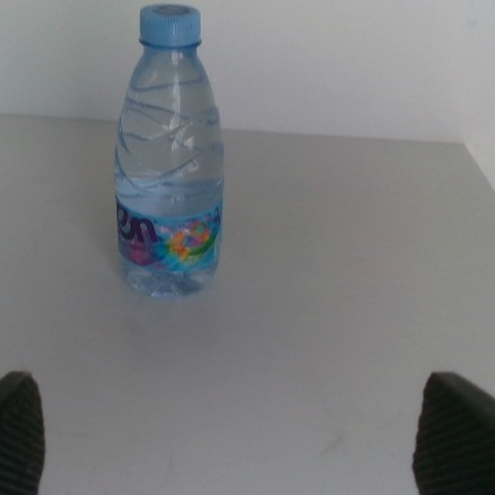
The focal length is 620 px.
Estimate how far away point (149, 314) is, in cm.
37.6
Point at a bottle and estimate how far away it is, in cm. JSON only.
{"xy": [168, 150], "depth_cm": 33.8}
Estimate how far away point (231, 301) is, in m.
0.39
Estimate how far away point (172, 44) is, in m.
0.32
